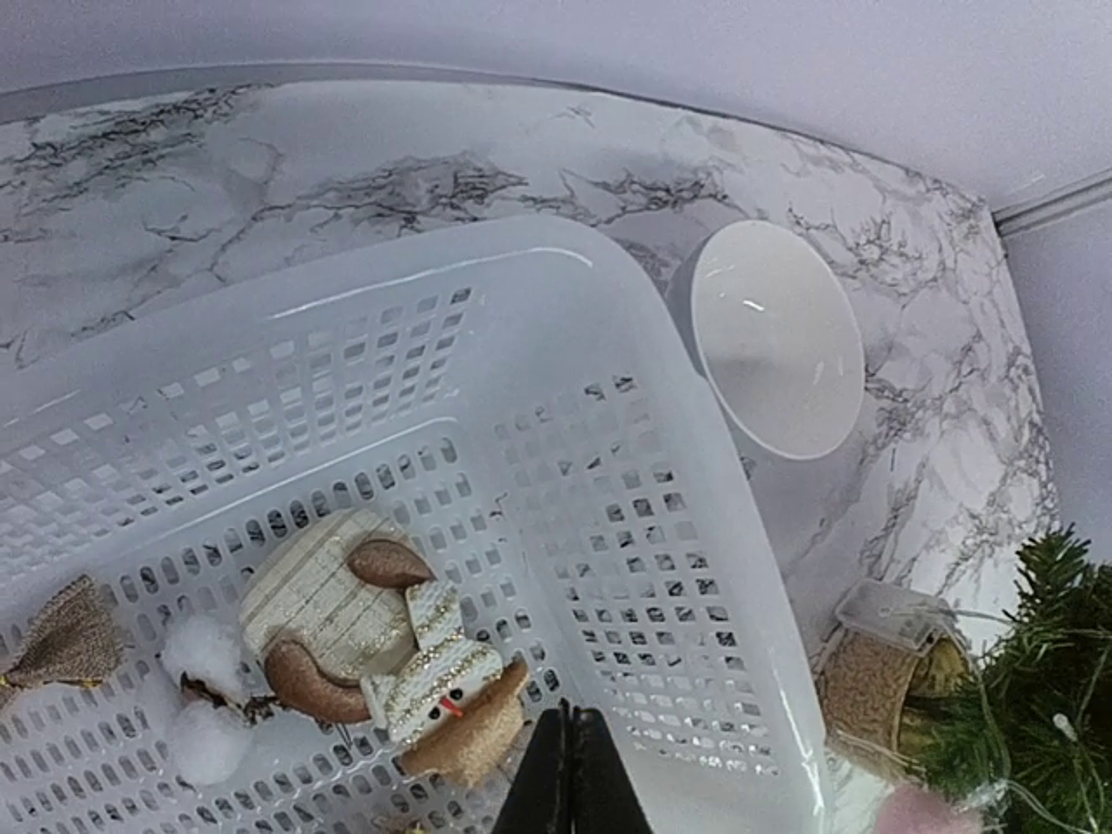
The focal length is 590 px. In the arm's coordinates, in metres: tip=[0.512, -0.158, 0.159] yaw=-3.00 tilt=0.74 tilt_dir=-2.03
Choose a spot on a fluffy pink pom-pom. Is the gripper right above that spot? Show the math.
Fluffy pink pom-pom: pixel (913, 808)
Spot straight below the gripper: (420, 626)
Gap right in the image ≈ 0.192 m
Gap up in the image ≈ -0.104 m
Image right, in the arm's axes = (cos(yaw), sin(yaw)) = (cos(-3.00), sin(-3.00)) = (-0.990, -0.141)
Image up, in the arm's axes = (-sin(yaw), cos(yaw)) = (0.141, -0.990)
Move = gap right × image right + gap up × image up = 0.192 × (-0.990, -0.141) + (-0.104) × (0.141, -0.990) = (-0.205, 0.076) m
Goal = tip + move = (0.512, -0.158) + (-0.205, 0.076) = (0.307, -0.082) m
Distance to move = √((-0.205)² + 0.076²) = 0.219 m
Lined up (within 0.02 m)? 0.219 ≥ 0.02, so no
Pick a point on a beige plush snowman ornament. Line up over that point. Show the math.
Beige plush snowman ornament: pixel (353, 629)
Spot straight below the gripper: (420, 626)
Gap right in the image ≈ -0.024 m
Gap up in the image ≈ -0.002 m
Image right, in the arm's axes = (cos(yaw), sin(yaw)) = (cos(-3.00), sin(-3.00)) = (-0.990, -0.141)
Image up, in the arm's axes = (-sin(yaw), cos(yaw)) = (0.141, -0.990)
Move = gap right × image right + gap up × image up = -0.024 × (-0.990, -0.141) + (-0.002) × (0.141, -0.990) = (0.023, 0.005) m
Goal = tip + move = (0.512, -0.158) + (0.023, 0.005) = (0.535, -0.153) m
Distance to move = √(0.023² + 0.005²) = 0.024 m
Lined up before the move (within 0.02 m)? 0.024 ≥ 0.02, so no
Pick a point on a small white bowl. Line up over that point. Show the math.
Small white bowl: pixel (758, 304)
Spot straight below the gripper: (420, 626)
Gap right in the image ≈ 0.173 m
Gap up in the image ≈ 0.148 m
Image right, in the arm's axes = (cos(yaw), sin(yaw)) = (cos(-3.00), sin(-3.00)) = (-0.990, -0.141)
Image up, in the arm's axes = (-sin(yaw), cos(yaw)) = (0.141, -0.990)
Move = gap right × image right + gap up × image up = 0.173 × (-0.990, -0.141) + 0.148 × (0.141, -0.990) = (-0.150, -0.171) m
Goal = tip + move = (0.512, -0.158) + (-0.150, -0.171) = (0.362, -0.329) m
Distance to move = √((-0.150)² + (-0.171)²) = 0.227 m
Lined up before the move (within 0.02 m)? 0.227 ≥ 0.02, so no
